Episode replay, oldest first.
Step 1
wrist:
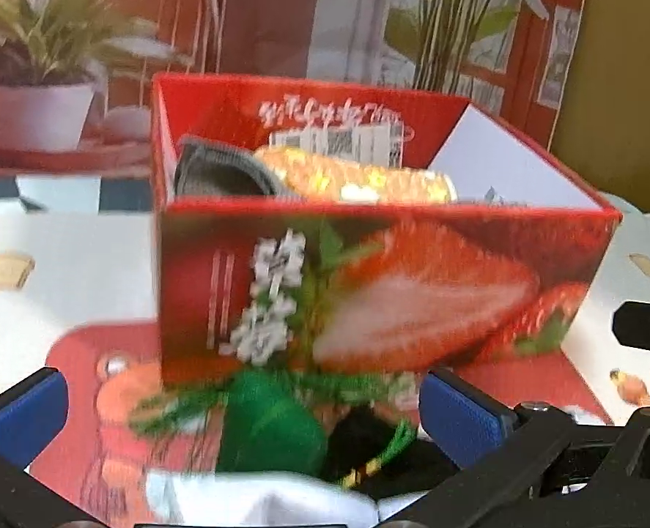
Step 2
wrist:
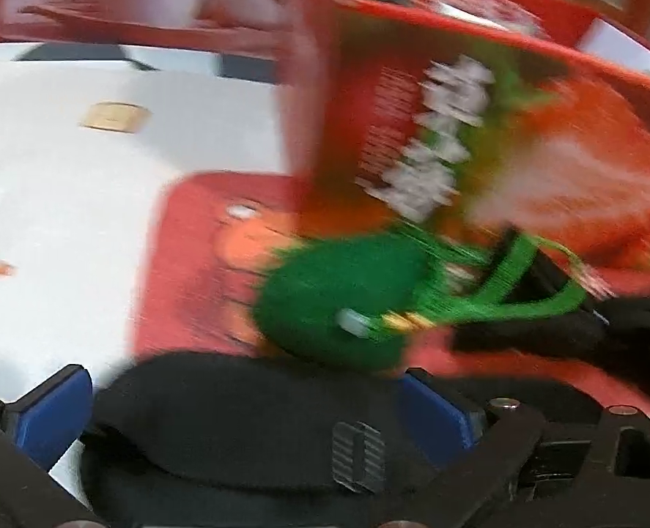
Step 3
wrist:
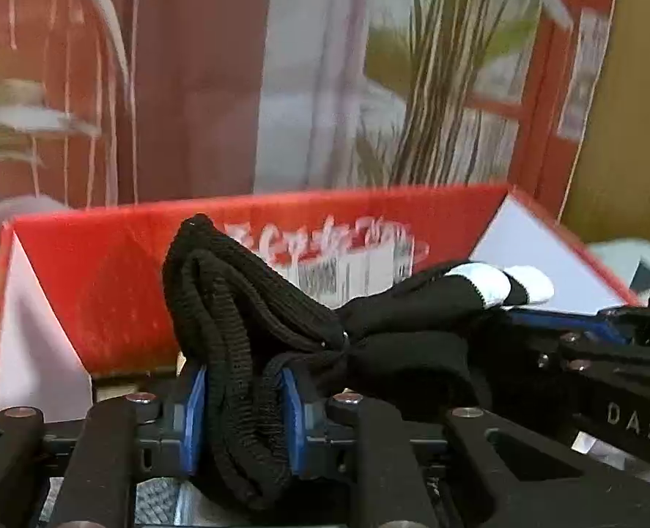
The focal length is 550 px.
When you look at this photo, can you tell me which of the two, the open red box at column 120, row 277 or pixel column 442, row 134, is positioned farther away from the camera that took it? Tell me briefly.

Probably pixel column 442, row 134.

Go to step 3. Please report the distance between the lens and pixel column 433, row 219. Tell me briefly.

Approximately 33.2 centimeters.

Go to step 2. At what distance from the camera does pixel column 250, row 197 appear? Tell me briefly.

Somewhere near 31.0 centimeters.

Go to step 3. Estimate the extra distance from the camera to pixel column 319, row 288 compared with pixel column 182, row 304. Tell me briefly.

It's 17.8 centimeters farther away.

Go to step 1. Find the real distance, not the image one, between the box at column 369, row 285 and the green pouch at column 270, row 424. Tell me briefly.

Close to 10.2 centimeters.

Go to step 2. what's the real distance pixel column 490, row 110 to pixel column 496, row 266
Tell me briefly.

Roughly 7.3 centimeters.

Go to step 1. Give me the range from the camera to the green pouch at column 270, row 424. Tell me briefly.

About 23.4 centimeters from the camera.

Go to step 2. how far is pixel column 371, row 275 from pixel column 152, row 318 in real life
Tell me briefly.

roughly 9.7 centimeters

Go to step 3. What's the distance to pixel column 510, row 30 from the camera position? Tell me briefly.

That's 48.2 centimeters.

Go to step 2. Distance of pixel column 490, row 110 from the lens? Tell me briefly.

About 24.5 centimeters.

